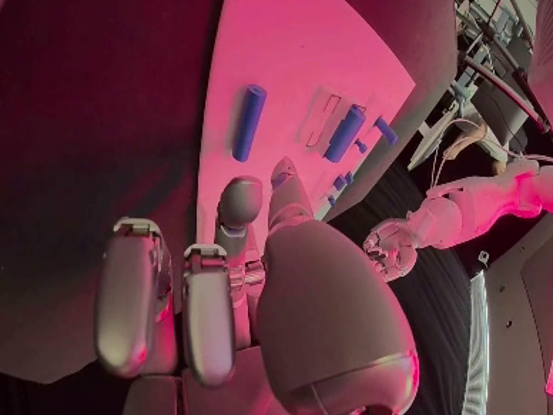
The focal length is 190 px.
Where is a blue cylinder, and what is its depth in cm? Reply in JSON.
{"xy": [255, 97], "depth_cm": 11.5}
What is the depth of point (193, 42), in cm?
8.0
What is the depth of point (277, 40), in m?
0.10
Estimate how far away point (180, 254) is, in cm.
22.1
